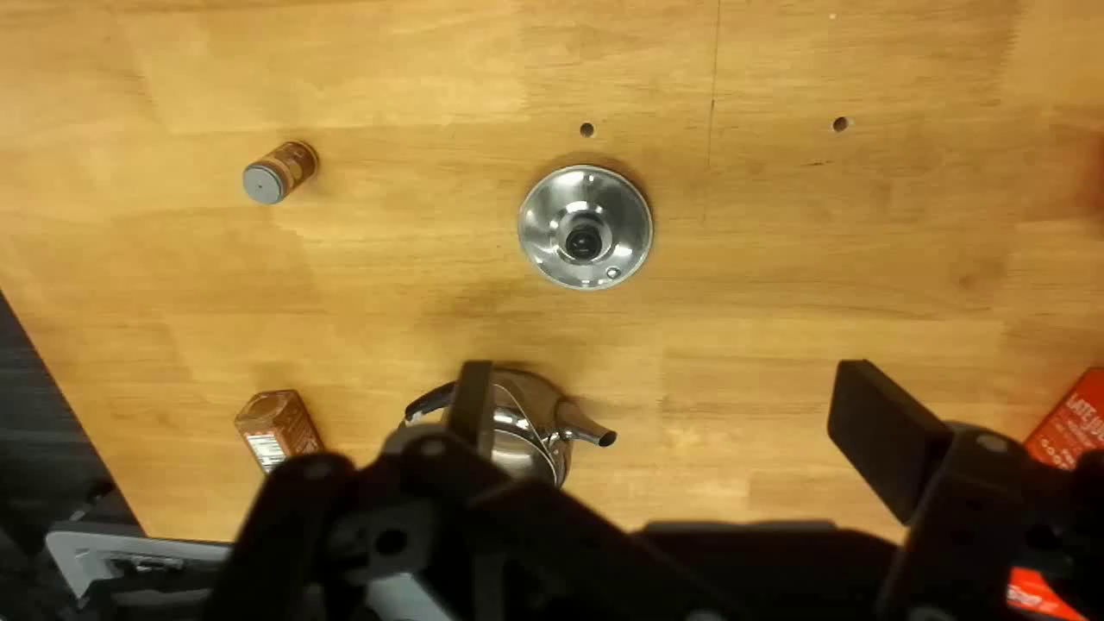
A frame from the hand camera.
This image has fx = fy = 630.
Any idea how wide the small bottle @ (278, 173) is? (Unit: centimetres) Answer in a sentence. The width of the small bottle @ (278, 173) is 3.0cm.
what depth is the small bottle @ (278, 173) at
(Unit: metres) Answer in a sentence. The small bottle @ (278, 173) is at a depth of 0.406m.
